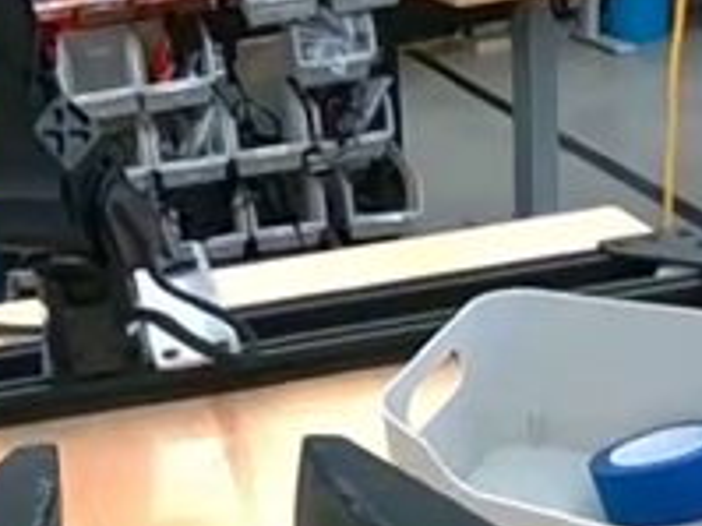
The surface at column 125, row 19 is further than the surface at column 467, row 368 by how much? -> 1.58 m behind.
How far back from the lens is the surface at column 453, row 390? -> It's roughly 0.54 m from the lens.
Which is at a greater distance from the camera, the surface at column 343, row 118 or the surface at column 552, row 167? -> The surface at column 552, row 167 lies farther out.
What depth does the camera see the surface at column 47, row 517 at? -> Looks like 0.08 m.
